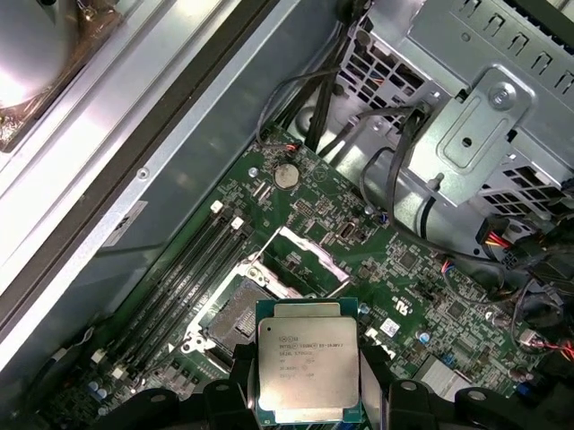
Estimate how far from the lens point (463, 82) is. Answer in centimetres.
Depth: 21.8 centimetres.
What's the distance from my viewpoint to the silver drive cage near (484, 117) in centimetres?
Somewhere near 21.6 centimetres.
Check which of point (419, 389) and point (112, 352) is farther from the camera.
That would be point (112, 352).
Which would the camera see as farther away: point (213, 406) or the cpu cover near (304, 258)?
The cpu cover near (304, 258), by depth.
At what distance from the camera does point (138, 375) appear in centimetres?
Roughly 28.1 centimetres.
